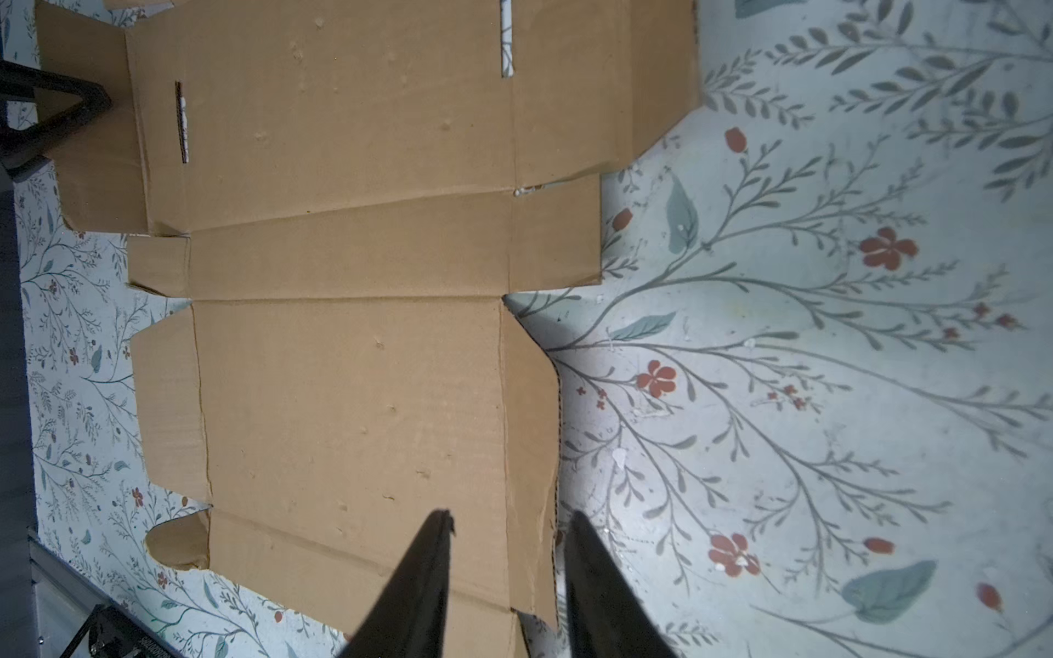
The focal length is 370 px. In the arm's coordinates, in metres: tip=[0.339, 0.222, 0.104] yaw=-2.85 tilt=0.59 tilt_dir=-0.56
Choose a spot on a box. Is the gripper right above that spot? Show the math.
Box: pixel (316, 145)
Spot straight below the gripper: (580, 424)
Offset right in the image ≈ -0.166 m
Offset up in the image ≈ 0.150 m
Image right, in the arm's axes = (cos(yaw), sin(yaw)) = (cos(-2.85), sin(-2.85)) = (-0.958, -0.287)
Image up, in the arm's axes = (-sin(yaw), cos(yaw)) = (0.287, -0.958)
Move = offset right × image right + offset up × image up = -0.166 × (-0.958, -0.287) + 0.150 × (0.287, -0.958) = (0.202, -0.096) m
Target = tip + move = (0.339, 0.222) + (0.202, -0.096) = (0.541, 0.126) m
Distance to move = √(0.202² + (-0.096)²) = 0.224 m
Lined up (within 0.02 m)? 0.224 ≥ 0.02, so no
